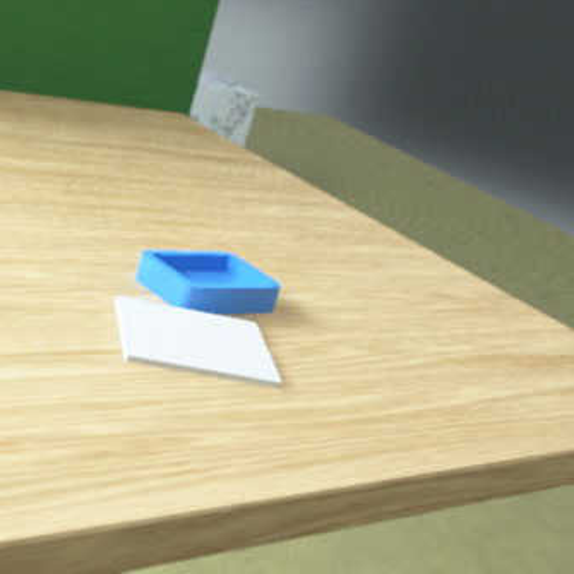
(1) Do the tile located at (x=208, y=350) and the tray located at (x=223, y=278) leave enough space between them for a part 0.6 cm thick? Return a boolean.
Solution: false
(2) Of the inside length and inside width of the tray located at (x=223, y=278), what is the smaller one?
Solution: ~5.5 cm
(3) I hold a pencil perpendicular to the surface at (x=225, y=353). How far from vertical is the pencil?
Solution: ~0 deg
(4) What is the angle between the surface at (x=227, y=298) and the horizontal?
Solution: ~90 deg
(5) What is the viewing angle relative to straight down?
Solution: ~73 deg
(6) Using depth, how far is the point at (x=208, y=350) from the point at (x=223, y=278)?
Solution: ~15.1 cm
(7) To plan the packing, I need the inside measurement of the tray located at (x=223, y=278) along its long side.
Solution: ~7.6 cm
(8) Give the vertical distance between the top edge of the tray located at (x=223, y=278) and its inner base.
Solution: ~1.4 cm
